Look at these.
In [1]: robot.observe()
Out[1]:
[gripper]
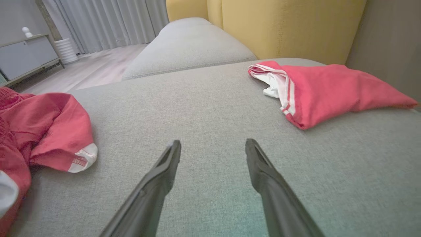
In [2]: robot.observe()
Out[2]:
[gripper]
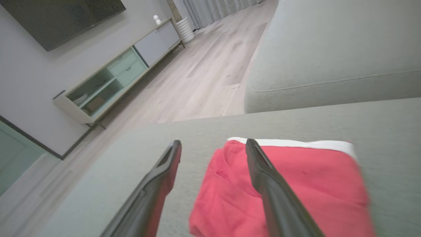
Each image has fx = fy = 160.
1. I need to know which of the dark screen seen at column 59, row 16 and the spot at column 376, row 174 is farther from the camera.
the dark screen seen at column 59, row 16
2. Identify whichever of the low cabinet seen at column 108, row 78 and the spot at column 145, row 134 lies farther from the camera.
the low cabinet seen at column 108, row 78
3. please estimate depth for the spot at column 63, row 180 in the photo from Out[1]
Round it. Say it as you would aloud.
eighteen centimetres
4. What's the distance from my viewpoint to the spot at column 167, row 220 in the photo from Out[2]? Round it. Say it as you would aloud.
twenty-two centimetres
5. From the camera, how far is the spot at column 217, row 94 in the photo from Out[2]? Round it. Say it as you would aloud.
one hundred twenty-one centimetres
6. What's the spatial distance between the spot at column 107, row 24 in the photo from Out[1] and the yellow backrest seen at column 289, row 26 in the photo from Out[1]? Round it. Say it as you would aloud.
three hundred eighty-five centimetres
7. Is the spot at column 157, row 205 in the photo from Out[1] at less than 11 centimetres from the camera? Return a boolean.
true
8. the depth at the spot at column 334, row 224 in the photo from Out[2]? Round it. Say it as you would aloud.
eleven centimetres
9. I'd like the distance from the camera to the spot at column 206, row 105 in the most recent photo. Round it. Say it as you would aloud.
one hundred nineteen centimetres
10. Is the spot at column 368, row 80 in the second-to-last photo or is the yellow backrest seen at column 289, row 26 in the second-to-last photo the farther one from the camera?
the yellow backrest seen at column 289, row 26 in the second-to-last photo
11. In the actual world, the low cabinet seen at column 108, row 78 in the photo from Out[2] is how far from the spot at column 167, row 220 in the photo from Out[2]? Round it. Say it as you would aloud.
two hundred seventeen centimetres
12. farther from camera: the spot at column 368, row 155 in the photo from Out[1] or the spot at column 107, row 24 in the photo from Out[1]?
the spot at column 107, row 24 in the photo from Out[1]
